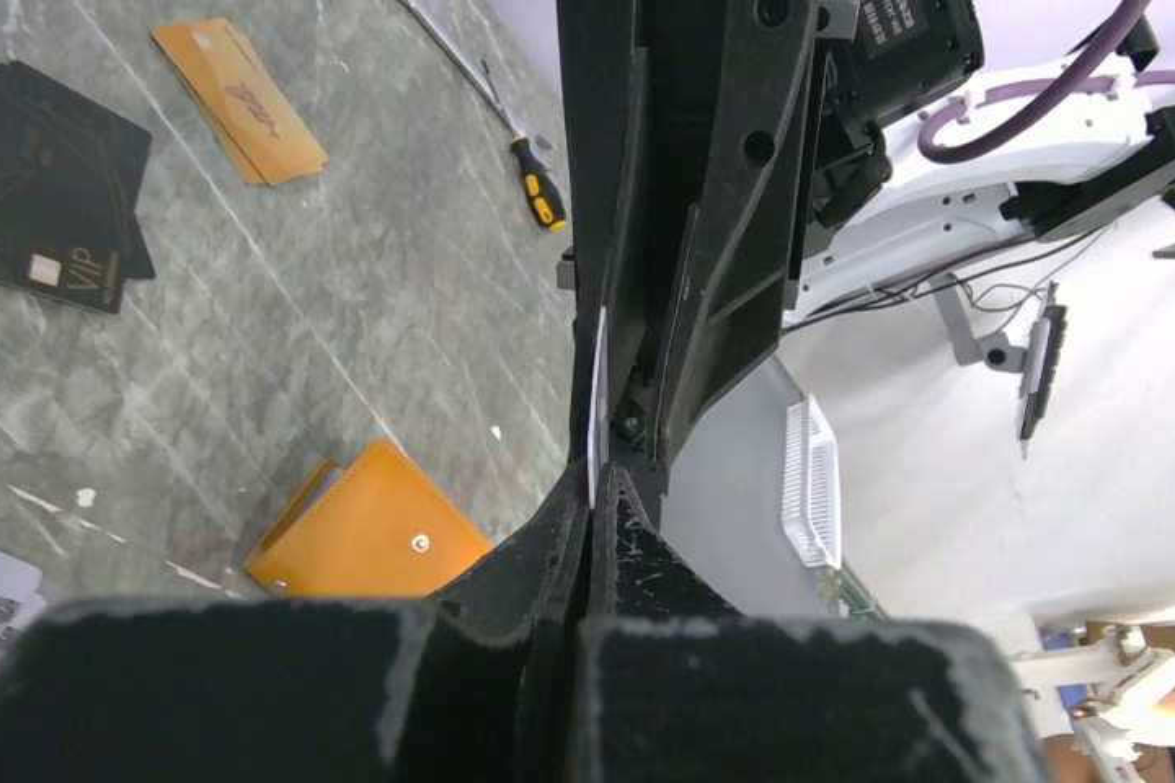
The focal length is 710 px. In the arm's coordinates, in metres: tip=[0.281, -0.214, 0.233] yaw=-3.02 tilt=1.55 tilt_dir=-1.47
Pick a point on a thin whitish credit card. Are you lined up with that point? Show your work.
Thin whitish credit card: pixel (596, 393)
Spot straight below the gripper: (120, 656)
Gap right in the image ≈ -0.003 m
Gap up in the image ≈ 0.019 m
Image right, in the arm's axes = (cos(yaw), sin(yaw)) = (cos(-3.02), sin(-3.02)) = (-0.993, -0.121)
Image up, in the arm's axes = (-sin(yaw), cos(yaw)) = (0.121, -0.993)
Move = gap right × image right + gap up × image up = -0.003 × (-0.993, -0.121) + 0.019 × (0.121, -0.993) = (0.005, -0.019) m
New position = tip + move = (0.281, -0.214) + (0.005, -0.019) = (0.286, -0.233) m
Distance to move = √(0.005² + (-0.019)²) = 0.01965 m
Lined up (within 0.02 m)? 0.01965 < 0.02, so yes
